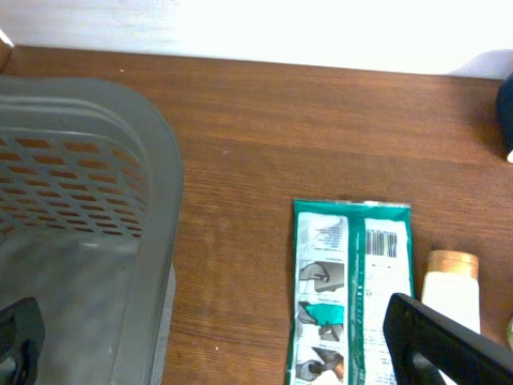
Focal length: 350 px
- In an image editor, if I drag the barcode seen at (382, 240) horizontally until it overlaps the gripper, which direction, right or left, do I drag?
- left
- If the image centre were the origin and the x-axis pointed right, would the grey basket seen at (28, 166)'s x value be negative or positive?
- negative
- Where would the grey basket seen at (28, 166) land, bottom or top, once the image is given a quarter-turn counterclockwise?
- bottom
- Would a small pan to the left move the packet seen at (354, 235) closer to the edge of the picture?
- yes
